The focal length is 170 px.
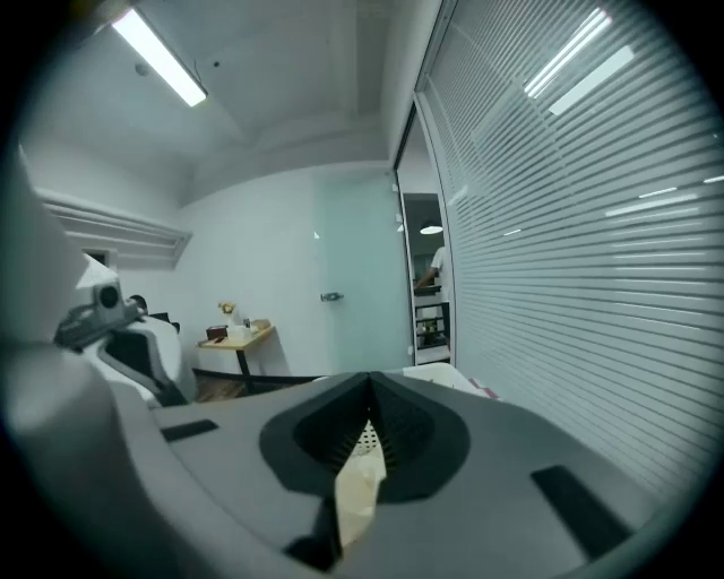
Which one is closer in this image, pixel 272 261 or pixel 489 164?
pixel 489 164

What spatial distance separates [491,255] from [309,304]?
5.357ft

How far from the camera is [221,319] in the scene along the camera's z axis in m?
1.757

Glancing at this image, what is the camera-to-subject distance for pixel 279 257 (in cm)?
171.4

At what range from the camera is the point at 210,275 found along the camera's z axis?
1.712 meters

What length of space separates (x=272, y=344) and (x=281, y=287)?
0.682 metres

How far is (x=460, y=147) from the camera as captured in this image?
1.803 ft

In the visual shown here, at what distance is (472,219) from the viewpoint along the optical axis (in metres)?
0.600

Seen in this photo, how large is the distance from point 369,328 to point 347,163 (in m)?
1.862

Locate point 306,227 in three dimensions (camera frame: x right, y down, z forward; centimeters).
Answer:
(-62.2, -62.7, 169.7)

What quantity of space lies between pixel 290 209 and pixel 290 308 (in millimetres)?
1079

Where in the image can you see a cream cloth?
(358,481)

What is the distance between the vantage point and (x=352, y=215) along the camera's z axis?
5.543 feet

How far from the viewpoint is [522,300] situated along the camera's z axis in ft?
1.319

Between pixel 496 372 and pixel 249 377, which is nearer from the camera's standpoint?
pixel 496 372

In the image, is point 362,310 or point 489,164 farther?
point 362,310

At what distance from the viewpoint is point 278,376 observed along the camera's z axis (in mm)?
1813

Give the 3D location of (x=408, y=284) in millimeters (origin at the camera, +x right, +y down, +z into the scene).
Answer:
(454, -28, 1720)
